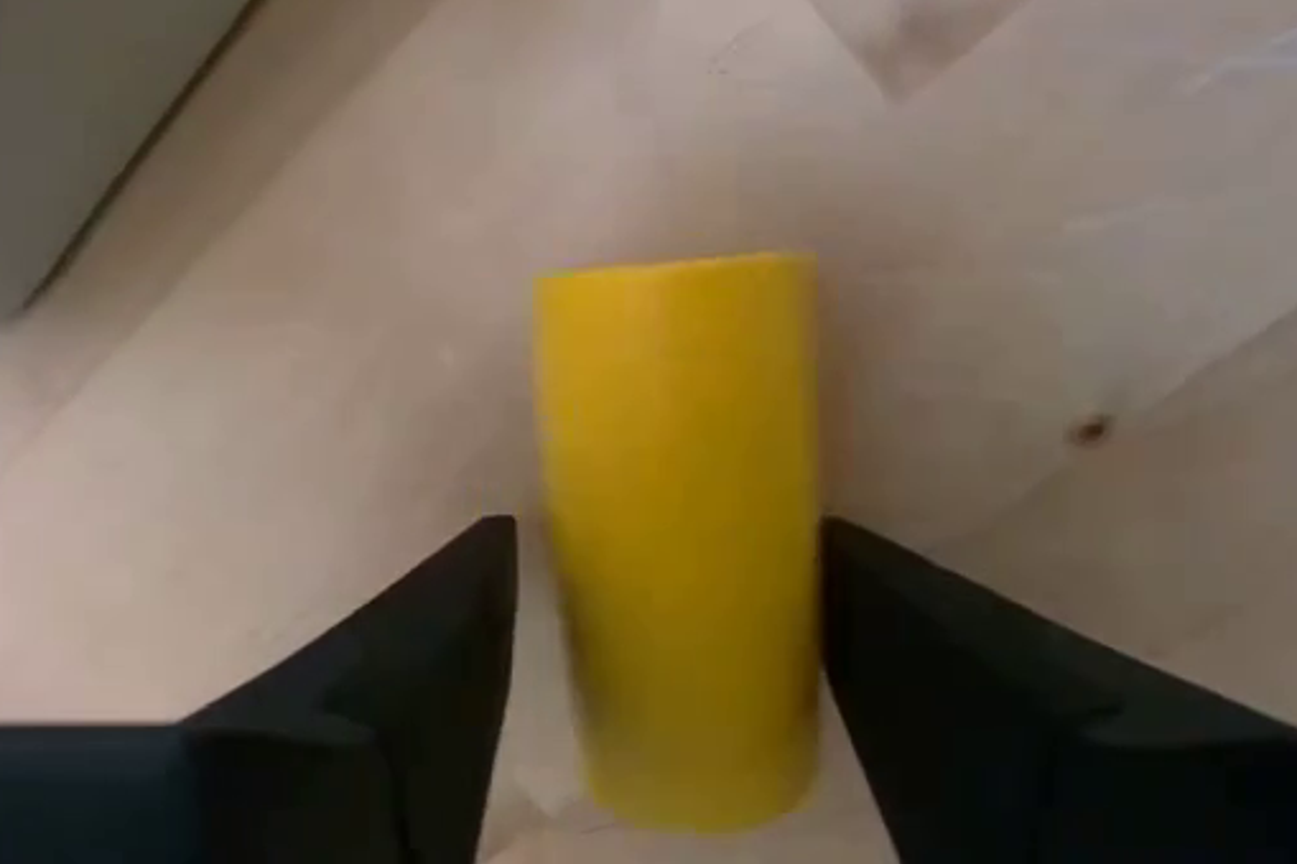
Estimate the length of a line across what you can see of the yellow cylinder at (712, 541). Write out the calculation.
Actual size ≈ 2.7 cm
Edges: (553, 544), (813, 540)
Apparent size = √((813 - 553)² + (544 - 540)²) = 260 px
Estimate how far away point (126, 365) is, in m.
0.113
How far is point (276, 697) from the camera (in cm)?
6.2
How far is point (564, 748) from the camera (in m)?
0.115
